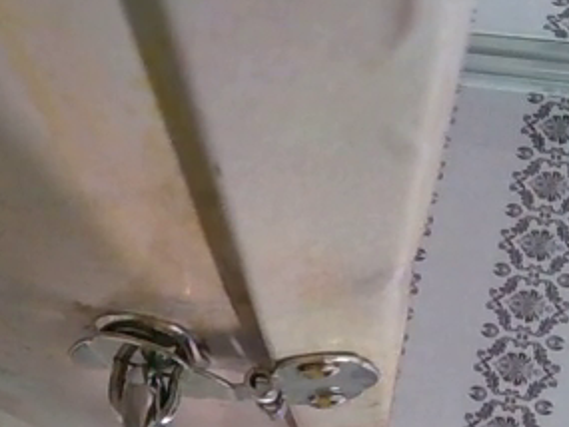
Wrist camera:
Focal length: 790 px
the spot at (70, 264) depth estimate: 3.2 inches.
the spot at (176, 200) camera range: 2.6 inches.
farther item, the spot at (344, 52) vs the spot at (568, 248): The spot at (568, 248).
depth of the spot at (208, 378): 4.0 inches.
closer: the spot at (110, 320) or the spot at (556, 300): The spot at (110, 320).
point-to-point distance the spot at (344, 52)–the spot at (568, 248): 30.1 inches.
